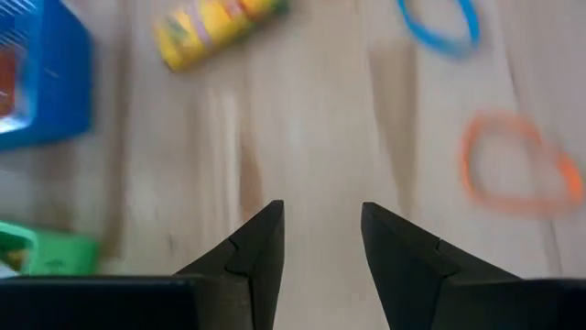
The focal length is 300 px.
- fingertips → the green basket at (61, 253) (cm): 18
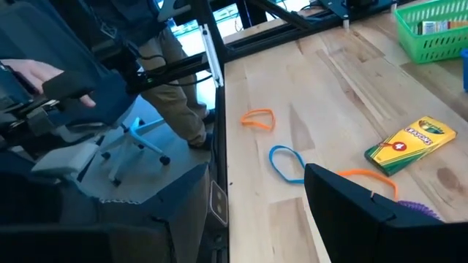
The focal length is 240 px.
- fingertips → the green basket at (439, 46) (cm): 42
